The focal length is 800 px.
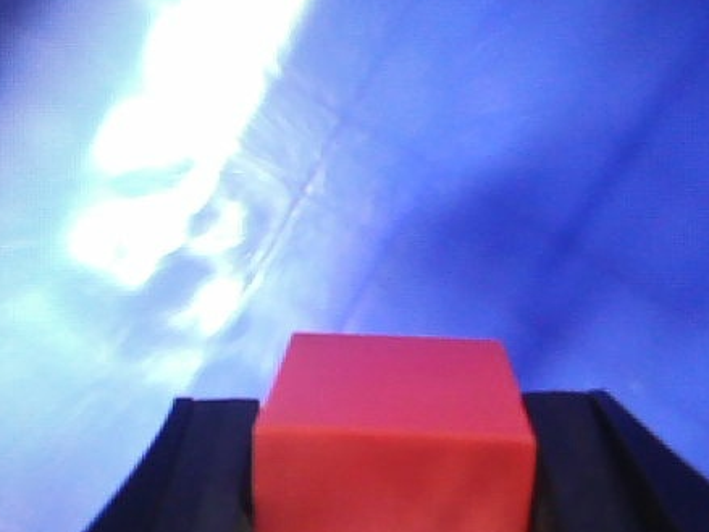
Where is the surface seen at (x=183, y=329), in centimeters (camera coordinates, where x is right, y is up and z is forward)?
(-5.1, -1.9, 24.1)

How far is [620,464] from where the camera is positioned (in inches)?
3.63

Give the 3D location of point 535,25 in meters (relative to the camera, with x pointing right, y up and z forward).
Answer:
(0.050, 0.067, 0.218)

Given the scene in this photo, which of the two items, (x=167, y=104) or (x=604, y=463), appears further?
(x=167, y=104)

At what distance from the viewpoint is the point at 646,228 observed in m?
0.232

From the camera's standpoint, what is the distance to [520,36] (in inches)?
8.60

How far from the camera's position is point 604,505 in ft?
0.285

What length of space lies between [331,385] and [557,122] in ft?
0.475

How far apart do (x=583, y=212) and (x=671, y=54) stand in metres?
0.050

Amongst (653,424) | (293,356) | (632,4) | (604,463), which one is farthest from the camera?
(653,424)

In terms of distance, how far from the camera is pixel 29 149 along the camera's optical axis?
22.7cm

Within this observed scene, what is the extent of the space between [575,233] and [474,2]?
0.073 meters

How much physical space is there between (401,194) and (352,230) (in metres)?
0.018

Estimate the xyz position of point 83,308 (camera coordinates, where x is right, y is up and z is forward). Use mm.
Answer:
(-80, -12, 240)

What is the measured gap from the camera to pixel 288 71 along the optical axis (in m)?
0.222

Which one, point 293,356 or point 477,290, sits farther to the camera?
point 477,290

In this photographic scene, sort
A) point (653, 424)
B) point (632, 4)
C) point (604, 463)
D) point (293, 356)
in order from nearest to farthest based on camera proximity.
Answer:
point (604, 463) < point (293, 356) < point (632, 4) < point (653, 424)

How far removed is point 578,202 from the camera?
0.757 ft

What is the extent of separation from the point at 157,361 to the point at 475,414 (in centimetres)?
16.3

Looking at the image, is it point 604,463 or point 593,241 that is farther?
point 593,241

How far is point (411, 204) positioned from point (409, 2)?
0.056 metres

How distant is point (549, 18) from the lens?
0.713 ft

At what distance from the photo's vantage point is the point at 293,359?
114 millimetres
